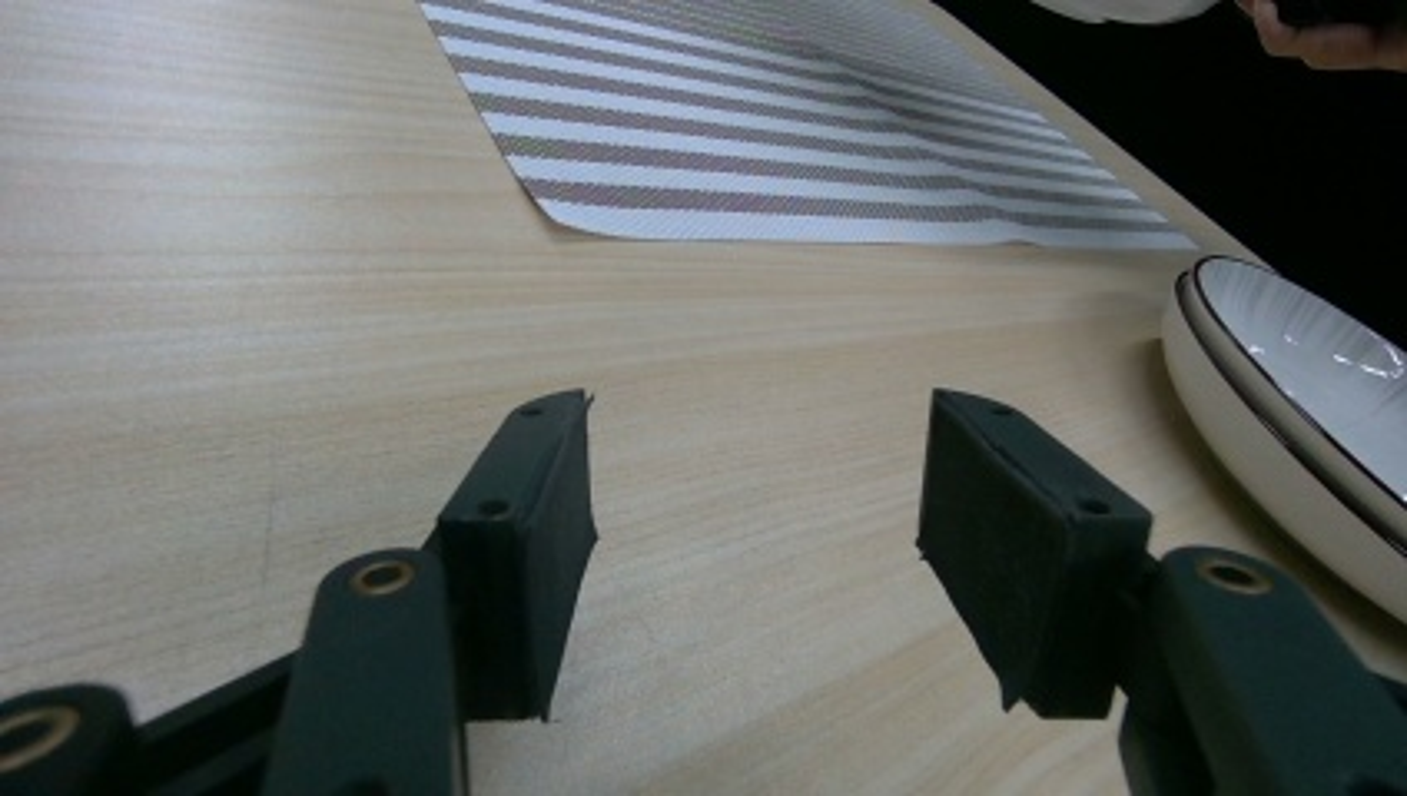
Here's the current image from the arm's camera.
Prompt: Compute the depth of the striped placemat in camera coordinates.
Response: Around 313 millimeters.

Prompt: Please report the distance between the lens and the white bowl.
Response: Around 300 millimeters.

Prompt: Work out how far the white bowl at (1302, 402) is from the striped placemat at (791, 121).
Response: Around 247 millimeters.

